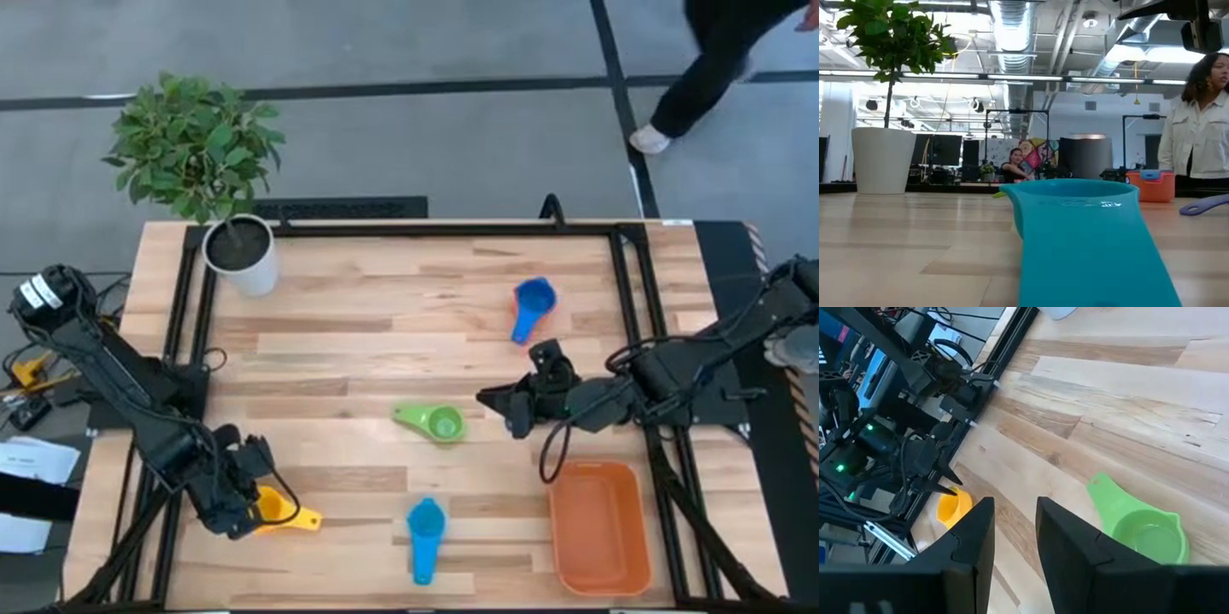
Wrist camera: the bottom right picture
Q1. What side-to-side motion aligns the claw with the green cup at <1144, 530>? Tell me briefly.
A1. Looks like 14.5 cm to the right.

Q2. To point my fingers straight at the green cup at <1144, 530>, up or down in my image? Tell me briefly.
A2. Should be down.

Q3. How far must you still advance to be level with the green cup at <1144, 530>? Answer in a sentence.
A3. That'd be 14.0 cm.

